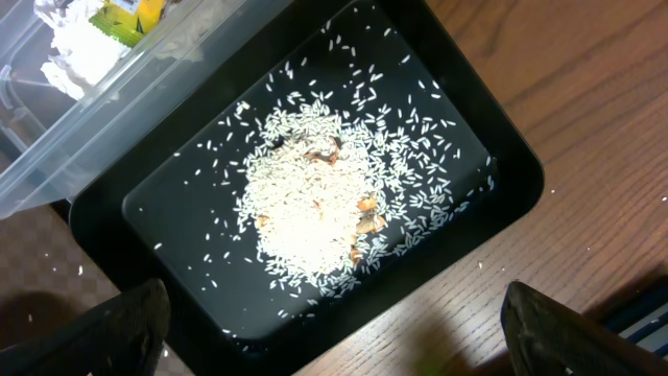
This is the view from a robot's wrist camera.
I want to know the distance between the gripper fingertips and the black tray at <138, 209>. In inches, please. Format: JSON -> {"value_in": 8.7}
